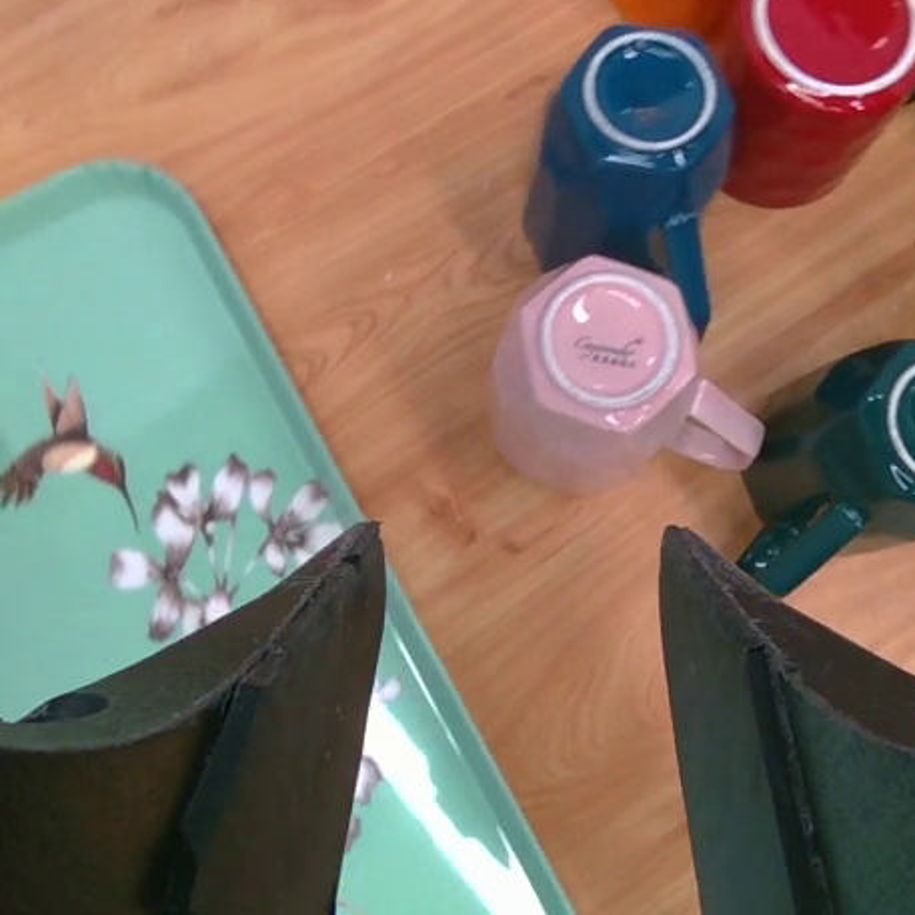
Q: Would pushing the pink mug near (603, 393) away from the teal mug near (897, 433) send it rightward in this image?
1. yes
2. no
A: 2
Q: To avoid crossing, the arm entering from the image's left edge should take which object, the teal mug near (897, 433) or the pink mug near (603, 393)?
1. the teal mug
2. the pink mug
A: 2
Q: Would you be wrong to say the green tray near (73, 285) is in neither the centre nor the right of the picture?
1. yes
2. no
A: 2
